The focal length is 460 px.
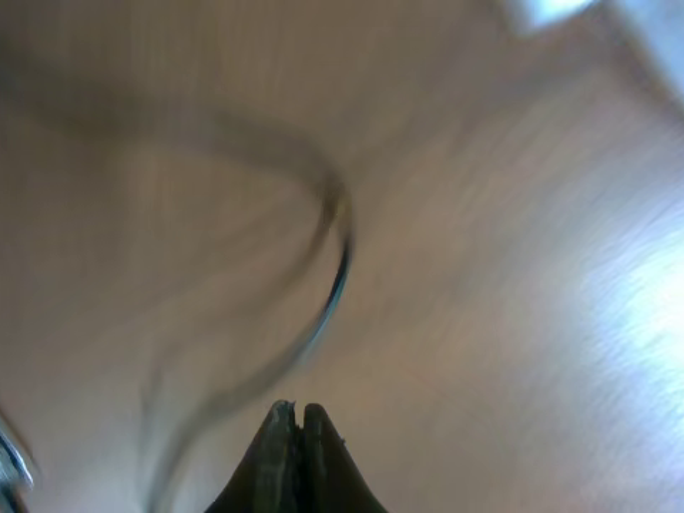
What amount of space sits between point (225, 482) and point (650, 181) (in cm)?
24.8

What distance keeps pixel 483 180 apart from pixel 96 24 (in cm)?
18.2

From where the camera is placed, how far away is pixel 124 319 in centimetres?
23.0

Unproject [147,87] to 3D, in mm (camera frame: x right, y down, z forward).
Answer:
(-87, -76, 200)

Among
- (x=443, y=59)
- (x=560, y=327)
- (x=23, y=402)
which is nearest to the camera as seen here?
(x=443, y=59)

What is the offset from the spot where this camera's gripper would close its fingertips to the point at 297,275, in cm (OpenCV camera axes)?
(-1.3, -2.6, 12.1)

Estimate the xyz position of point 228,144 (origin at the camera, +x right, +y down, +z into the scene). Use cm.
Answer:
(-5.1, -5.0, 20.4)

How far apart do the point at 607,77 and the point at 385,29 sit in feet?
0.29

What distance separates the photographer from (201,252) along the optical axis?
0.713 ft

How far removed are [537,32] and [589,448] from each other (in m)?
0.18

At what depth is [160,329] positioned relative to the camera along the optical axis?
0.753 ft

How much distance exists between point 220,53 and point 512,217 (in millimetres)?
143

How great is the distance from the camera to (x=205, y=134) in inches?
8.01

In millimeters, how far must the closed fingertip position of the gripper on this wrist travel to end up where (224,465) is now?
180

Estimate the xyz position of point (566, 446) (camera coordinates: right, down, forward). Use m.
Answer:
(0.105, 0.089, 0.225)

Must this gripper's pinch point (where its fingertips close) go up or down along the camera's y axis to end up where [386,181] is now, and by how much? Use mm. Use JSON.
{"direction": "up", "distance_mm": 67}

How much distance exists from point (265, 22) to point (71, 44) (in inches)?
3.57

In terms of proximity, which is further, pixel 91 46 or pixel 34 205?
pixel 34 205

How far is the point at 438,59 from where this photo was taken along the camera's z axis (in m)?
0.19

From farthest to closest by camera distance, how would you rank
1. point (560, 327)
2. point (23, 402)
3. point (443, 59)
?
1. point (23, 402)
2. point (560, 327)
3. point (443, 59)

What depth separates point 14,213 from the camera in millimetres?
221

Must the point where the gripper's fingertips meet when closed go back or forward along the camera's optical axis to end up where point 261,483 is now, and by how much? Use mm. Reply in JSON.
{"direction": "back", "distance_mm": 34}

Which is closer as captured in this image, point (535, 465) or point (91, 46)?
point (91, 46)

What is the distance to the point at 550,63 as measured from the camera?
18.6cm

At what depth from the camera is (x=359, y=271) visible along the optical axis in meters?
0.21

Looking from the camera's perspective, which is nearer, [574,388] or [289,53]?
[289,53]

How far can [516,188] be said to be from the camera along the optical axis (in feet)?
0.65
